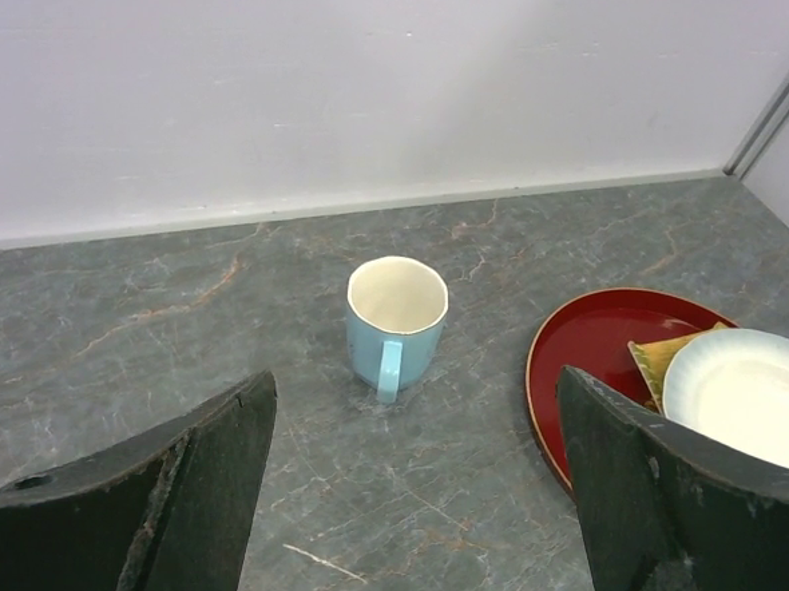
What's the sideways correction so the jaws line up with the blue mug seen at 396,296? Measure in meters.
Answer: 0.022 meters left.
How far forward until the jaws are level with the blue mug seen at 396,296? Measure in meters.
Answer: About 0.232 meters.
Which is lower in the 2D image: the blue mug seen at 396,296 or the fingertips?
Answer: The fingertips.
